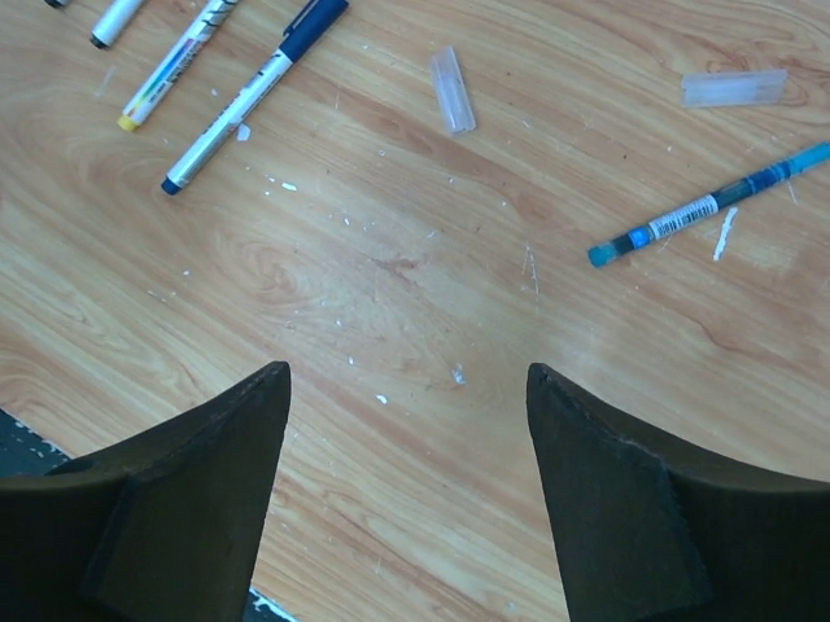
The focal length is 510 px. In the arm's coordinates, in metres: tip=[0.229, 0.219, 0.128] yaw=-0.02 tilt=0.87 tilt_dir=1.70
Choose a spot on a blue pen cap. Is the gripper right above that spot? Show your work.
Blue pen cap: at (295, 46)
Going straight down, the gripper lands at: (436, 342)
Error right in the picture: about -0.074 m
Error up in the picture: about 0.155 m
Picture right, in the arm's axes = (cos(yaw), sin(yaw)) = (cos(-0.02), sin(-0.02)) = (1.000, -0.020)
Picture up, in the arm's axes = (-sin(yaw), cos(yaw)) = (0.020, 1.000)
Move = error right * picture right + error up * picture up = -0.074 * (1.000, -0.020) + 0.155 * (0.020, 1.000) = (-0.071, 0.156) m
New position = tip + move = (0.229, 0.219) + (-0.071, 0.156) = (0.158, 0.375) m
Distance to move = sqrt((-0.071)^2 + 0.156^2) = 0.171 m
Lined up (within 0.02 m)? 0.171 >= 0.02, so no
